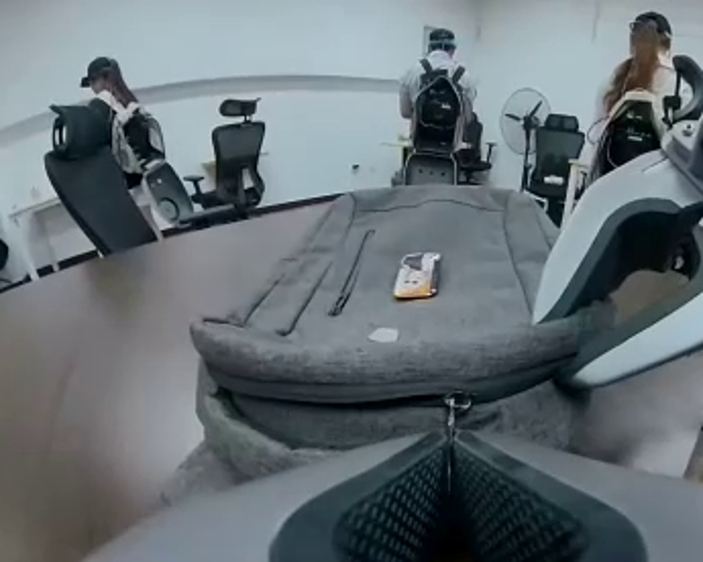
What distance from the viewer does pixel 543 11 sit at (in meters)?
2.402

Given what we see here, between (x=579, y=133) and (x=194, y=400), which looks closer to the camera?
(x=194, y=400)

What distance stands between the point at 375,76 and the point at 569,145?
2.310 metres

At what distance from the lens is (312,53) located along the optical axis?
291.7 cm

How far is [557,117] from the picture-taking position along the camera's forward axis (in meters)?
2.389

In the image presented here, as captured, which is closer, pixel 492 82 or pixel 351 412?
pixel 351 412

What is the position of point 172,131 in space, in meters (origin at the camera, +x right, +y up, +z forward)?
(-1.797, 1.412, 2.802)

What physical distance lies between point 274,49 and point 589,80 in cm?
328.9

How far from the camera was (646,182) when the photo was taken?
0.099 meters

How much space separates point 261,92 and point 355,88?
1037mm

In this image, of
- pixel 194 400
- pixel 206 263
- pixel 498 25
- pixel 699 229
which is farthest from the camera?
pixel 498 25

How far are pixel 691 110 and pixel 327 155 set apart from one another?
349.6 cm

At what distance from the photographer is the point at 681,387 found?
0.158 m

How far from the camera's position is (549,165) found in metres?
2.529

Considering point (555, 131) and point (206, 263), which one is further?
point (555, 131)

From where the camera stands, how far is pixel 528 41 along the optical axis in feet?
8.860

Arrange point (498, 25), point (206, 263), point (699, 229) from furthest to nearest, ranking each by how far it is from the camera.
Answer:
point (498, 25) > point (206, 263) > point (699, 229)

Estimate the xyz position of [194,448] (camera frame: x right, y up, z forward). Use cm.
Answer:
(-12.0, -11.9, 20.9)

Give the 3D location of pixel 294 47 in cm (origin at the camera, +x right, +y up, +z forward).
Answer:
(-70.9, 236.3, 282.4)

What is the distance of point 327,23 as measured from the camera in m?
2.788

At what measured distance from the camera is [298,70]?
295.7cm

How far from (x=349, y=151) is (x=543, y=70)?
250.8cm

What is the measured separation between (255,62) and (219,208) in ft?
7.551
